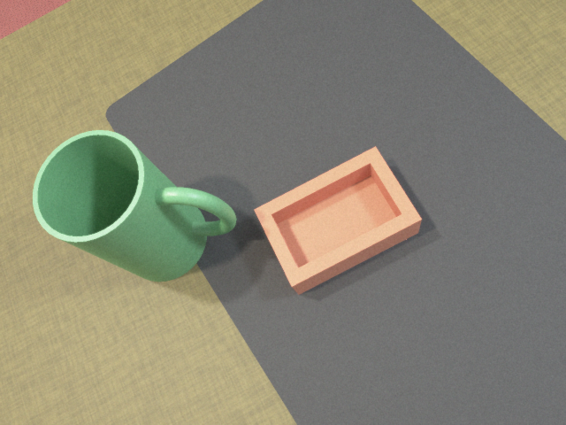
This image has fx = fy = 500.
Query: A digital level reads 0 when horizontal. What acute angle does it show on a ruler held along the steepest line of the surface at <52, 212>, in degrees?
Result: 90 degrees
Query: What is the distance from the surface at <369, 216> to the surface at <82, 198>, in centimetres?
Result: 19.1 cm
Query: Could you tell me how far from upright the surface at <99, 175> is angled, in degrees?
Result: 0 degrees
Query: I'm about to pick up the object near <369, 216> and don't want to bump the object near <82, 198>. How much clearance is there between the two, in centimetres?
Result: 1.6 cm
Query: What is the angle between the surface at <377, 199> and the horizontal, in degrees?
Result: 0 degrees
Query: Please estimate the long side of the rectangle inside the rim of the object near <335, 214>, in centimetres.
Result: 7.5 cm
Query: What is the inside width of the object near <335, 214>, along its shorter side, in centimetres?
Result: 4.1 cm
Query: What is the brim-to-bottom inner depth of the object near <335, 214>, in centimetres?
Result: 2.1 cm
